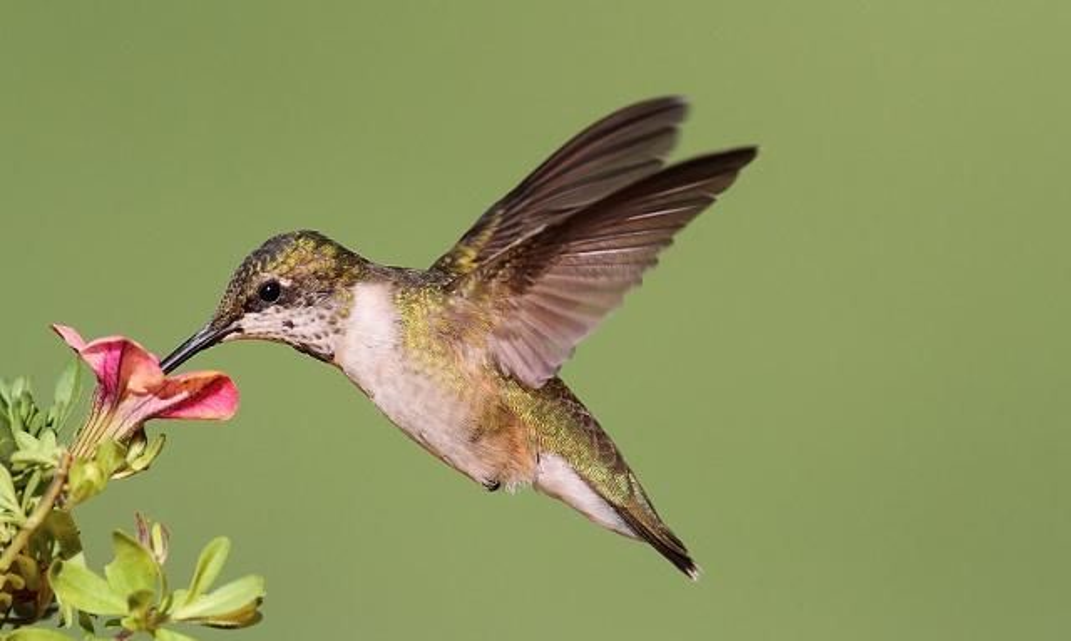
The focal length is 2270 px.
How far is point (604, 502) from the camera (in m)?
0.415
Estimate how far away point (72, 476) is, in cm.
27.5
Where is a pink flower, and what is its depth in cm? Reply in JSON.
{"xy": [141, 390], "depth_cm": 29.1}
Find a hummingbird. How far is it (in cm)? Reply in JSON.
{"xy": [497, 313], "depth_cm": 38.7}
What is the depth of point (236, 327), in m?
0.362
